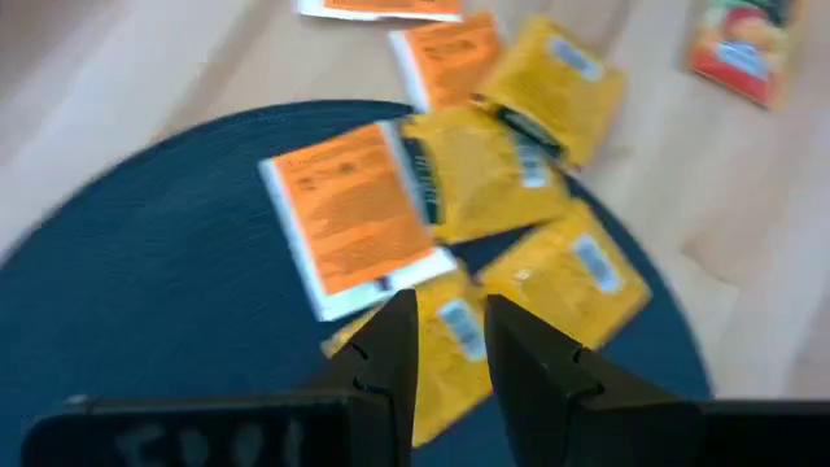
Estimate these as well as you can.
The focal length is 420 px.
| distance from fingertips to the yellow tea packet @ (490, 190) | 0.108 m |
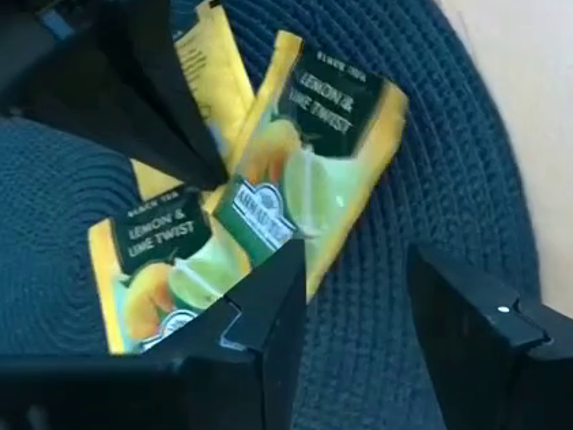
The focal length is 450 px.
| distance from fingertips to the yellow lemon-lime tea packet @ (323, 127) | 0.052 m |
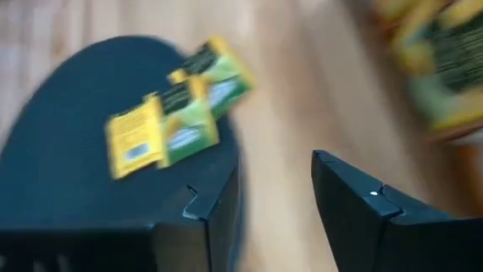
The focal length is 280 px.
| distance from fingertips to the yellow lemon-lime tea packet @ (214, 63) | 0.187 m |
